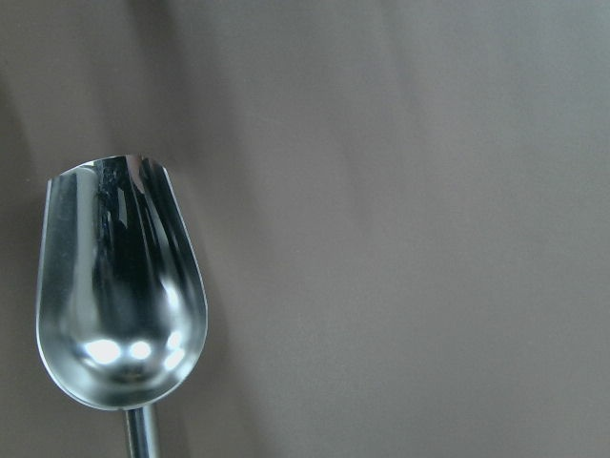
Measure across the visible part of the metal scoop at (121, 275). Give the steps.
Real size ≈ 14.5 cm
Opposite edges: (121, 156), (121, 408)
Size in pixels = 408 - 156 = 252 px
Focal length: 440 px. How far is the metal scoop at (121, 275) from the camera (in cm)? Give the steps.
Distance from the camera = focal length * real size / size in pixels = 440 * 14.5 / 252 = 25.3 cm
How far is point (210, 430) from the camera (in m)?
0.297
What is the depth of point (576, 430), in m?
0.310
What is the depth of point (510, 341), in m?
0.300
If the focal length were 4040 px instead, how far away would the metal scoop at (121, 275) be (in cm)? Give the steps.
Distance from the camera = focal length * real size / size in pixels = 4040 * 14.5 / 252 = 232.5 cm
